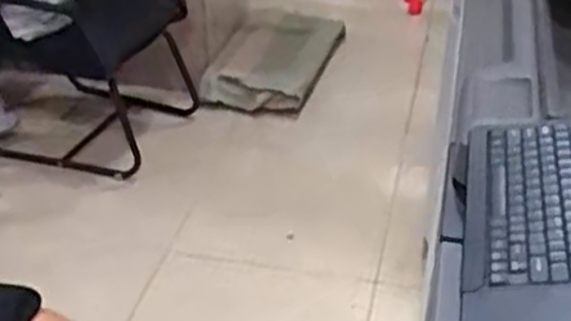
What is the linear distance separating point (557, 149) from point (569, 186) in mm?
67

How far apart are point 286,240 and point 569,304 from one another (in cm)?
213.1

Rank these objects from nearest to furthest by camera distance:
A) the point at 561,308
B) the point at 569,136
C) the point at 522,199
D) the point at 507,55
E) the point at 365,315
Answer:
the point at 561,308 < the point at 522,199 < the point at 569,136 < the point at 507,55 < the point at 365,315

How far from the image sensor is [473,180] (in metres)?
0.81

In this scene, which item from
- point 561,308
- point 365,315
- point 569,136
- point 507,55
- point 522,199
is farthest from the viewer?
point 365,315

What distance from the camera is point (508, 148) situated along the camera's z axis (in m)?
0.81

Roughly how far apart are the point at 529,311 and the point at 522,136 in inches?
9.99

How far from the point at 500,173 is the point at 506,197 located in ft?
0.13

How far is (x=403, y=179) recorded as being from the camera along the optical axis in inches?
110.68

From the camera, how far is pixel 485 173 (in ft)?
2.61

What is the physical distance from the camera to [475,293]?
64.5 centimetres

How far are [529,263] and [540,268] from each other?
0.01m

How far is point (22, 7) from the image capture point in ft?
9.24

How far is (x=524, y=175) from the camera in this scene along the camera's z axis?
76.9 cm

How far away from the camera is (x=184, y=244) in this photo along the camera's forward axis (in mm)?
2852

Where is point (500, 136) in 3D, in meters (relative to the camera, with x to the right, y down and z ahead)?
(0.221, -0.024, 0.832)

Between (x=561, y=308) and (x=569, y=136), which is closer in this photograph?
(x=561, y=308)

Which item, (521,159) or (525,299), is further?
(521,159)

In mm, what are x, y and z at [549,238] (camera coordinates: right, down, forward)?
(221, 65, 673)

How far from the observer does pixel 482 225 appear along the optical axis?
2.403ft

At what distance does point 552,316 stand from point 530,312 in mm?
17

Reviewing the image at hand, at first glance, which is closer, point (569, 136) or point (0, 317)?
point (0, 317)

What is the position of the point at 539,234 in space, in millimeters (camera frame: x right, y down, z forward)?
(217, 63, 688)
